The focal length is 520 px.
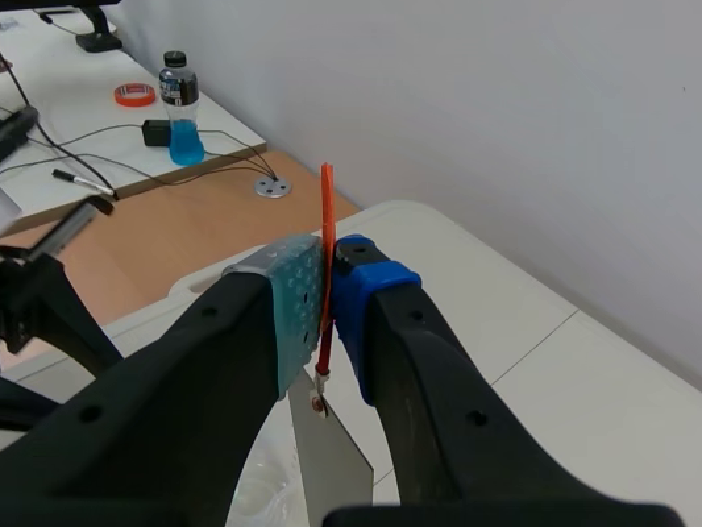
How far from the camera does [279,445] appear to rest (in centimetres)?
42.8

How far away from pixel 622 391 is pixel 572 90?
1.168 ft

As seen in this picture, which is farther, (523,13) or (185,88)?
(185,88)

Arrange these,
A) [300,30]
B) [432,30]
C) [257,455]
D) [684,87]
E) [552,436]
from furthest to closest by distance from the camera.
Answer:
1. [300,30]
2. [432,30]
3. [684,87]
4. [552,436]
5. [257,455]

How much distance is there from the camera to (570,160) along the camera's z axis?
0.648m

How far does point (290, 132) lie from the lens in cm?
110.6

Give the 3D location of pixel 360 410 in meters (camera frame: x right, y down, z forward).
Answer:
(0.008, 0.129, 0.459)

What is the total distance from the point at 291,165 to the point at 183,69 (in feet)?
0.950

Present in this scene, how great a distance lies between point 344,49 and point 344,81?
5.5 cm

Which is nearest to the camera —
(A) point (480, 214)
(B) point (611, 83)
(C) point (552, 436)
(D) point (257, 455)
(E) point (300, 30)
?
(D) point (257, 455)

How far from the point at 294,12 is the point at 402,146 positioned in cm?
32.9

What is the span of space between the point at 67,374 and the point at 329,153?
0.691m

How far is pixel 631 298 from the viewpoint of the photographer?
2.187 feet

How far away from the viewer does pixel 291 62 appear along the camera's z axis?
39.40 inches

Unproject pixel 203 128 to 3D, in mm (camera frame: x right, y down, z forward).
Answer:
(-335, -308, 1178)

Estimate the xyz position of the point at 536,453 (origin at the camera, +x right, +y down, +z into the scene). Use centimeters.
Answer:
(2.2, 2.3, 6.1)

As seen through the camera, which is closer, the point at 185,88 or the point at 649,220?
the point at 649,220

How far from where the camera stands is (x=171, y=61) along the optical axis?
37.11 inches

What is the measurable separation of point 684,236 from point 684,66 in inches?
7.62

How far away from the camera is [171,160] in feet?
3.521

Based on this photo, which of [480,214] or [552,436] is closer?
[552,436]

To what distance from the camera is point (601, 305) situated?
0.707 meters

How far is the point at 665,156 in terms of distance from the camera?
0.557m
